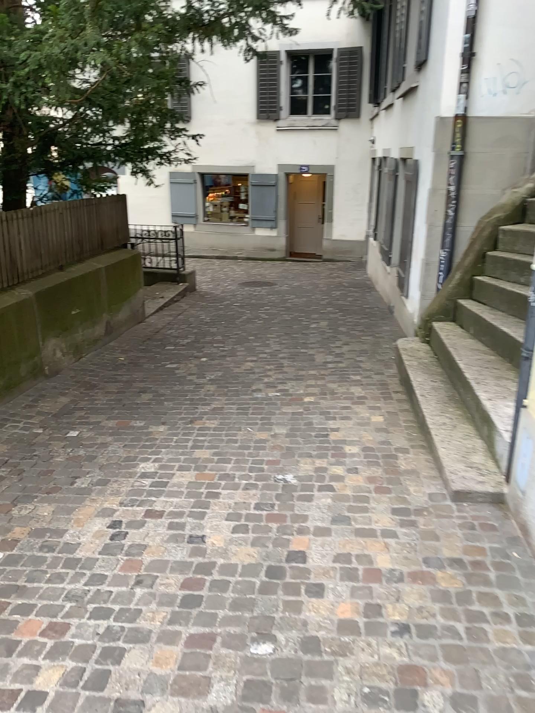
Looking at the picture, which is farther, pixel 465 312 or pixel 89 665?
pixel 465 312

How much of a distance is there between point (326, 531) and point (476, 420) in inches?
54.2

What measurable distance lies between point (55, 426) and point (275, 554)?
219 centimetres

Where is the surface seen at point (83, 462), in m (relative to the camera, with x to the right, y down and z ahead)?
(-1.10, 0.69, 3.58)

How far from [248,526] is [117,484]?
876 millimetres

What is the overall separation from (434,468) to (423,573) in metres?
1.01

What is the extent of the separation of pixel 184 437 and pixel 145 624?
1.77 m

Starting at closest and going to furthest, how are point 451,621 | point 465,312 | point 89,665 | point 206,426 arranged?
point 89,665 → point 451,621 → point 206,426 → point 465,312

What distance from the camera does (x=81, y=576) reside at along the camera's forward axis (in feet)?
8.21

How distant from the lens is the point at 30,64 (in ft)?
9.72

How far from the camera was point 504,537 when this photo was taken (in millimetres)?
2676

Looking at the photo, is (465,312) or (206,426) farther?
(465,312)

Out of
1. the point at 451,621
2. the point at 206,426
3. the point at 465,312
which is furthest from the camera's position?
the point at 465,312

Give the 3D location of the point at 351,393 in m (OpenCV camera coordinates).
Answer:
(0.67, 0.35, 4.68)

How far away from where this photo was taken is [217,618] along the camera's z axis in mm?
2225

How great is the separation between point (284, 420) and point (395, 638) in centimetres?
215

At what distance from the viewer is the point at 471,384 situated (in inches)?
150

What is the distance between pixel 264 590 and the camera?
2.37 m

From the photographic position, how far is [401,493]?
3.09 m

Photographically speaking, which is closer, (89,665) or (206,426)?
(89,665)

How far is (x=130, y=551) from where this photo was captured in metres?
2.66

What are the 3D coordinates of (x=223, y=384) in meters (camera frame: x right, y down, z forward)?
(-0.37, 0.30, 4.99)

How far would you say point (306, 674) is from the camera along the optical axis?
1.95 m
